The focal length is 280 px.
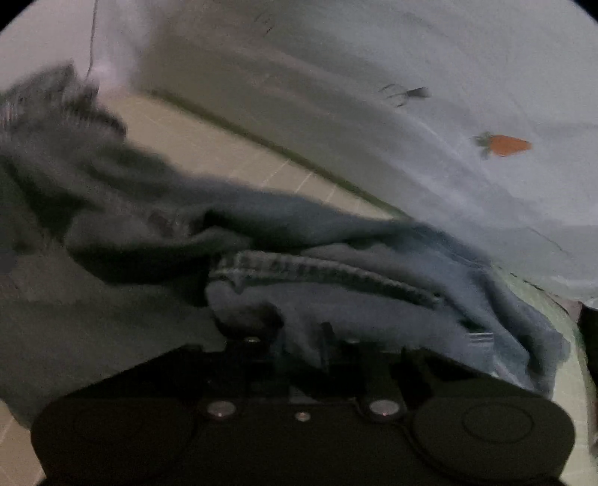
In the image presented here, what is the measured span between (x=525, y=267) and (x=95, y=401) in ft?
1.55

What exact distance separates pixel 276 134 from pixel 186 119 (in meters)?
0.15

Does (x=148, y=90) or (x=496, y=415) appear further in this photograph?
(x=148, y=90)

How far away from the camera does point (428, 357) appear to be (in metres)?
0.08

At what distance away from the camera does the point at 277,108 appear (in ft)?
0.99

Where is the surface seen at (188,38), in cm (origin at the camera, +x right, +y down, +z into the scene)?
(-16.9, -31.5, 26.8)

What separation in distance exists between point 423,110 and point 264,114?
0.19 m

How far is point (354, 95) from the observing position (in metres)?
0.26

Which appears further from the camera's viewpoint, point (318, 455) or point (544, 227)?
point (544, 227)

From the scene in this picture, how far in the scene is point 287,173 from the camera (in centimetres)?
32.3

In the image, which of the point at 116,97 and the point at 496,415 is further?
the point at 116,97

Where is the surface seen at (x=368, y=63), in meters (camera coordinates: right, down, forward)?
(0.061, -0.201, 0.224)

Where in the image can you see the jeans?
[336,284]

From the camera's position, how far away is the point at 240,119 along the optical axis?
33.5 centimetres

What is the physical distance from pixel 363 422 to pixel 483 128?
0.955ft

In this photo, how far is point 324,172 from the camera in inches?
13.24

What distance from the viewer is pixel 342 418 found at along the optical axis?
5.2 centimetres

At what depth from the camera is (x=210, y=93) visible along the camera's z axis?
12.73 inches
